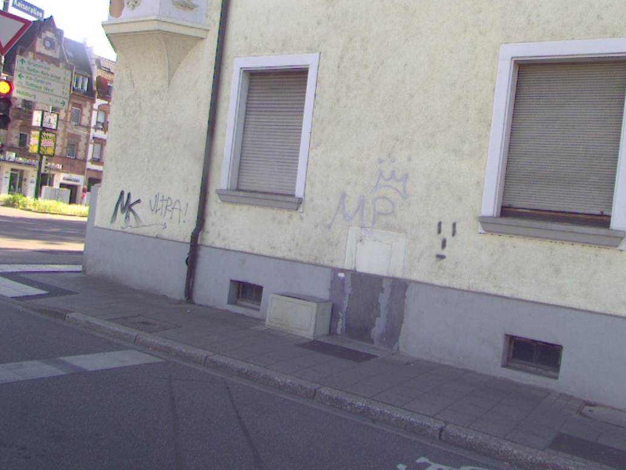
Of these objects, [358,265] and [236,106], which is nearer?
[358,265]

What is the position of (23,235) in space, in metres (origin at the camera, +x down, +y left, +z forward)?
(0.03, 8.85, 18.79)

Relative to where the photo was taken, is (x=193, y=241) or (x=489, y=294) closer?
(x=489, y=294)

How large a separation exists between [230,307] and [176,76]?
3.68 meters

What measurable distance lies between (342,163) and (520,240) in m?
2.51

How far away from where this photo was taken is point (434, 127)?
7.12m

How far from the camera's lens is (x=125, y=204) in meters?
10.2

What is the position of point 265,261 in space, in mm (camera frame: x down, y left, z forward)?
(357, 658, 8402)

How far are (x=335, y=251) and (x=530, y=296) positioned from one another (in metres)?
2.56

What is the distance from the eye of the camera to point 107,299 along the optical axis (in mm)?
8722

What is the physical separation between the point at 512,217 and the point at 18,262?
31.2 ft

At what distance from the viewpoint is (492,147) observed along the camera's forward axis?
22.1 ft

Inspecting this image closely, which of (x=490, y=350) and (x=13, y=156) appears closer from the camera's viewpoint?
(x=490, y=350)

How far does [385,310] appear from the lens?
733 centimetres

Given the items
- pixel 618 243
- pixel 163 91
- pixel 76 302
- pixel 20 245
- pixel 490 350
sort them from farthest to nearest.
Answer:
pixel 20 245
pixel 163 91
pixel 76 302
pixel 490 350
pixel 618 243

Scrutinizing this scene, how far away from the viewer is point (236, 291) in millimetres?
8804

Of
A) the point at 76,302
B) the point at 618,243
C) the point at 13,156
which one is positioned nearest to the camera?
the point at 618,243

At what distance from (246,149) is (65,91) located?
14.5ft

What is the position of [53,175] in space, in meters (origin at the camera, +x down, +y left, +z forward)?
(-5.99, 27.05, 63.60)

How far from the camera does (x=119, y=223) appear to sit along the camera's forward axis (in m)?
10.2

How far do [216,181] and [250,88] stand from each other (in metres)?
1.43

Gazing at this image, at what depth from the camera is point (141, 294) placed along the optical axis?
951 cm

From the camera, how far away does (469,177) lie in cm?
688
